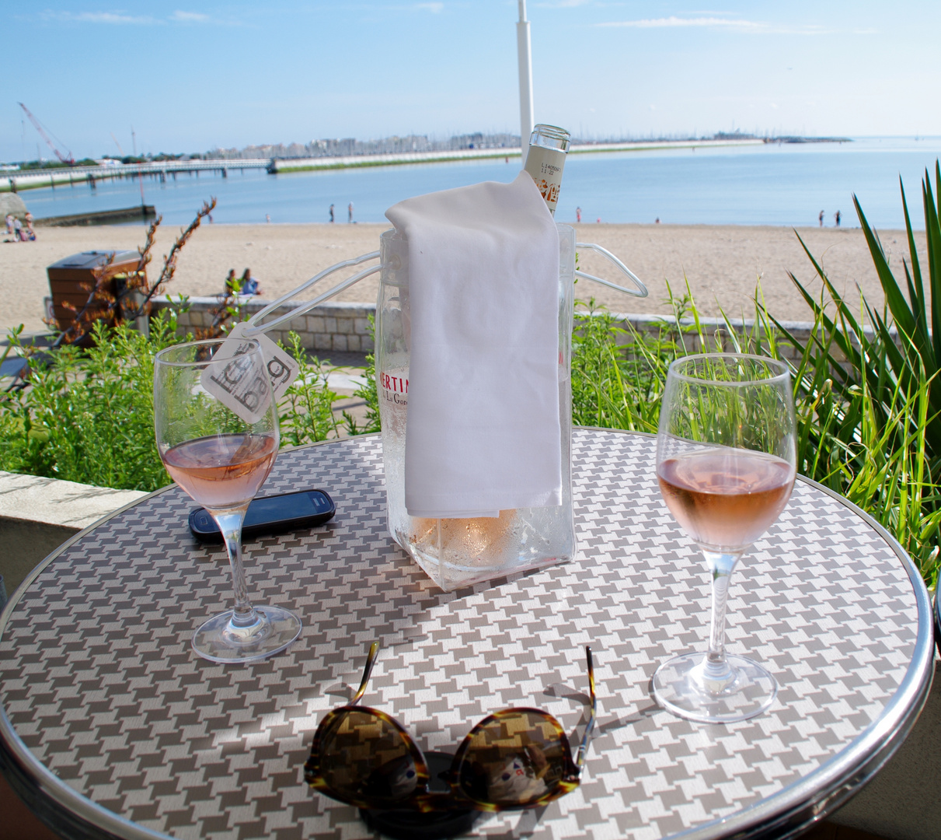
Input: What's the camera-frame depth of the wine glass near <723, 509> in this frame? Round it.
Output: The camera sees the wine glass near <723, 509> at a depth of 0.52 metres.
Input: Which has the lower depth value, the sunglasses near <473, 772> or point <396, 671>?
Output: For the sunglasses near <473, 772> versus point <396, 671>, closer to the camera is the sunglasses near <473, 772>.
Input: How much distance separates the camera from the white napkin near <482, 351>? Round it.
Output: From the viewpoint of this photo, the white napkin near <482, 351> is 0.61 metres away.
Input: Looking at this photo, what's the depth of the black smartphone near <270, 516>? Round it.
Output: The black smartphone near <270, 516> sits 0.77 metres from the camera.
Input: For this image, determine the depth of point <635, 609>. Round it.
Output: Measured from the camera, point <635, 609> is 0.64 metres away.
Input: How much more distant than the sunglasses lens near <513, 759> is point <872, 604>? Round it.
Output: Subtracting the depth of the sunglasses lens near <513, 759> from that of point <872, 604> gives 0.13 metres.
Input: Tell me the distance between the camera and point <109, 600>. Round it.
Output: The estimated depth of point <109, 600> from the camera is 0.67 metres.
